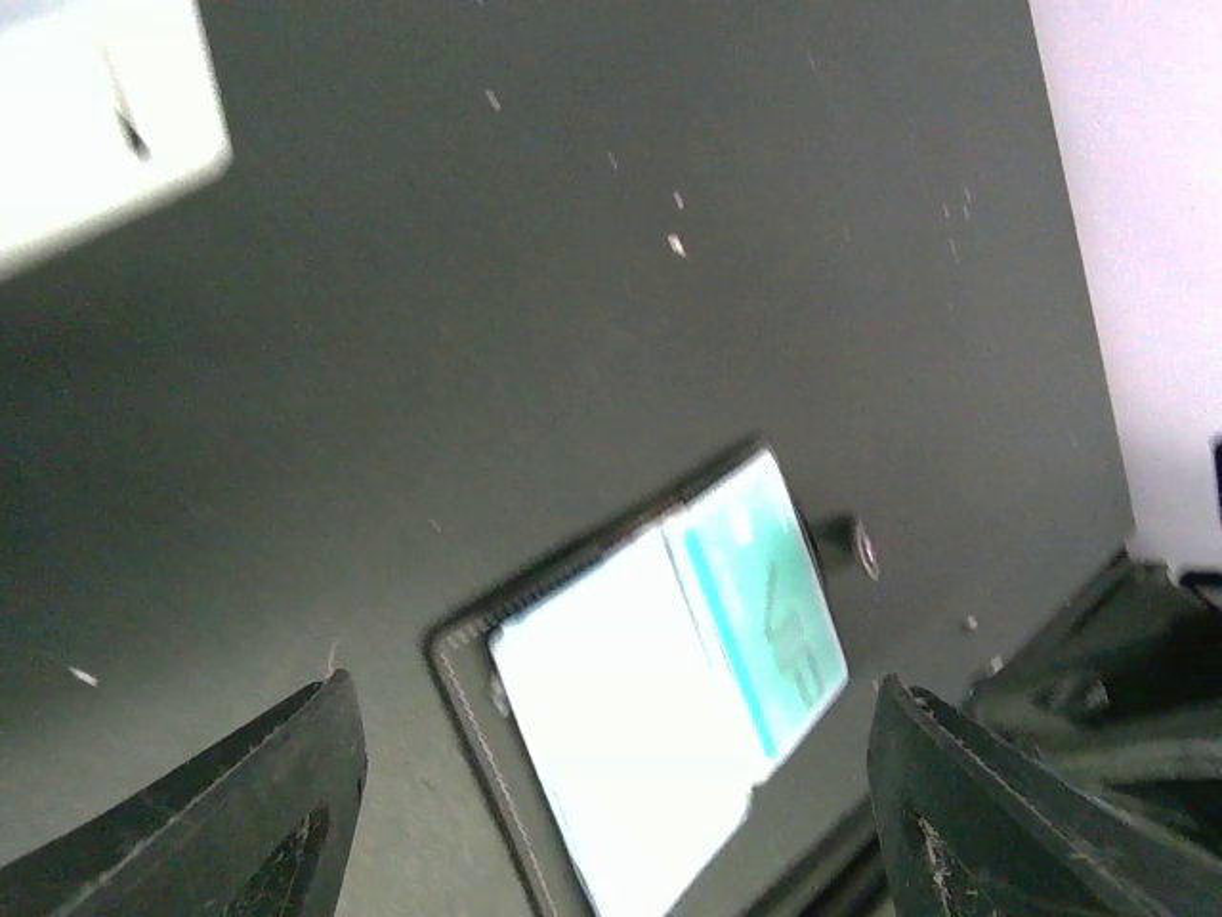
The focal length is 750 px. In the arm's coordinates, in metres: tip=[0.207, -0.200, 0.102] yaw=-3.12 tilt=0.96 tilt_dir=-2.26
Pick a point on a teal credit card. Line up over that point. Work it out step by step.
Teal credit card: at (739, 545)
Where the gripper would land: (323, 683)
Gap right in the picture ≈ 0.129 m
Gap up in the picture ≈ 0.040 m
Picture right, in the arm's axes = (cos(yaw), sin(yaw)) = (cos(-3.12), sin(-3.12)) = (-1.000, -0.022)
Picture up, in the arm's axes = (-sin(yaw), cos(yaw)) = (0.022, -1.000)
Move = gap right × picture right + gap up × picture up = 0.129 × (-1.000, -0.022) + 0.040 × (0.022, -1.000) = (-0.128, -0.043) m
Target = tip + move = (0.207, -0.200) + (-0.128, -0.043) = (0.079, -0.243) m
Length of the move = √((-0.128)² + (-0.043)²) = 0.135 m
Lined up to begin with (within 0.02 m)? 0.135 ≥ 0.02, so no
